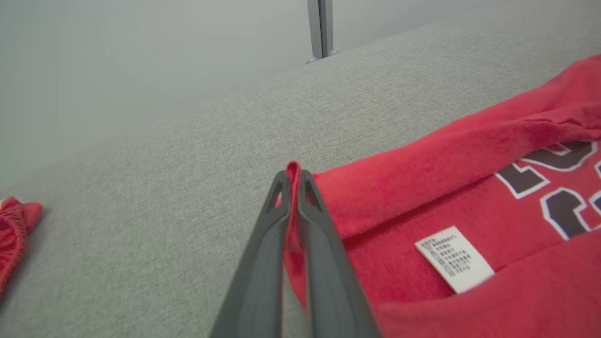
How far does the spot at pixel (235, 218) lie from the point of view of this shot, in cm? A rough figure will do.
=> About 16 cm
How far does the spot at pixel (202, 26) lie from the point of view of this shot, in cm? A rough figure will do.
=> About 48 cm
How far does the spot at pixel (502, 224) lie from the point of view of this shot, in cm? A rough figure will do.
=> About 12 cm
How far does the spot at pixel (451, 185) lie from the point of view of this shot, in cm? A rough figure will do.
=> About 13 cm
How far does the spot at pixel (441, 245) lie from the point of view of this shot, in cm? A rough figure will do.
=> About 12 cm
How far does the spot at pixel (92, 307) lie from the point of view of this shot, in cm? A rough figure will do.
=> About 13 cm
